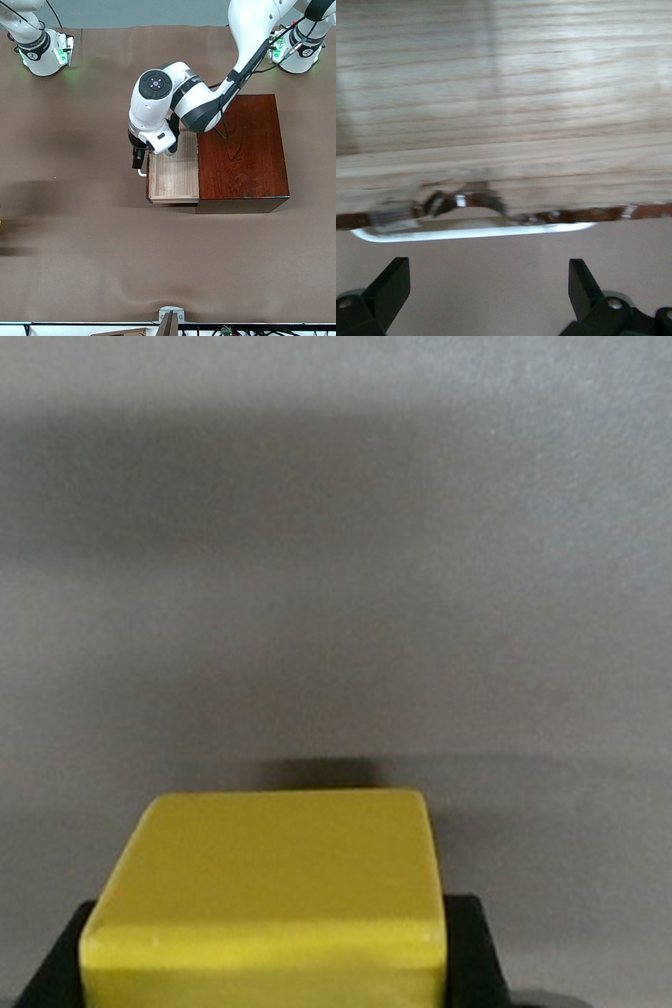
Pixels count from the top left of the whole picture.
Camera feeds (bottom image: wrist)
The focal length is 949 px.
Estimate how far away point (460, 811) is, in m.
0.188
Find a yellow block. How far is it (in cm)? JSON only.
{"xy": [263, 974], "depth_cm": 12.2}
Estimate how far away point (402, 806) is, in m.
0.157
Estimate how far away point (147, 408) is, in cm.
17.8
